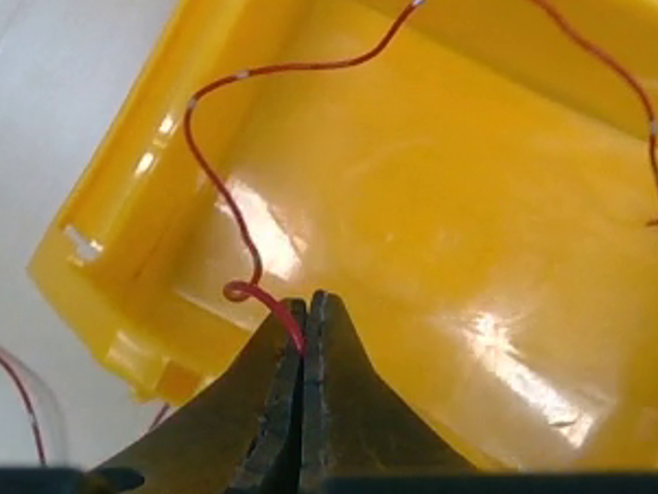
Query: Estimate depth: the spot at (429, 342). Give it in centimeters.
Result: The camera is 23.8 cm from the spot at (429, 342).
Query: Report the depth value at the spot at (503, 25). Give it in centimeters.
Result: Estimated at 20.6 cm.
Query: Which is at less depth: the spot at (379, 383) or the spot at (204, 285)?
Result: It looks like the spot at (379, 383) is nearer.
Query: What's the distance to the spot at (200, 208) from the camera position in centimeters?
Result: The camera is 24.1 cm from the spot at (200, 208).
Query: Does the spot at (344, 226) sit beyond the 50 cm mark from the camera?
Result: nope
